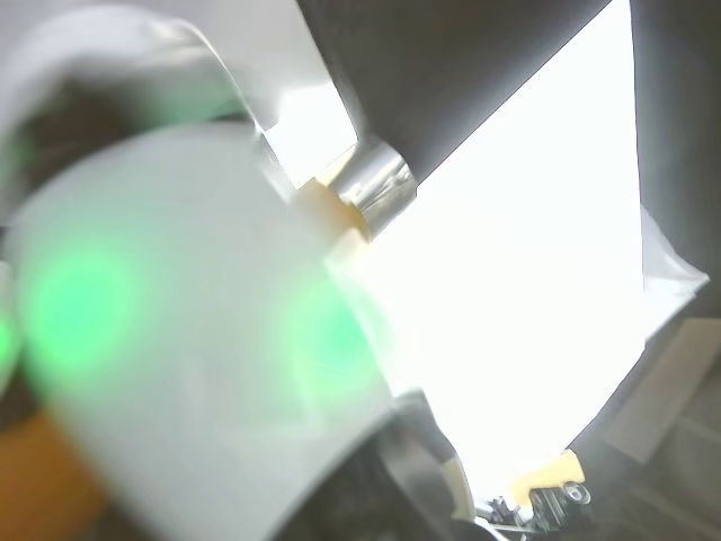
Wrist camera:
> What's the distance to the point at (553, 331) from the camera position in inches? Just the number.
19.5
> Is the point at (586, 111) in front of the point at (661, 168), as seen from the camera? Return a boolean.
True
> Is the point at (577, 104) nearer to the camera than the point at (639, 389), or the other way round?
point at (577, 104)
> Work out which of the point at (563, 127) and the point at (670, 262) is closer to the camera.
point at (563, 127)
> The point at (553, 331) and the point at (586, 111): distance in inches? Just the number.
10.5
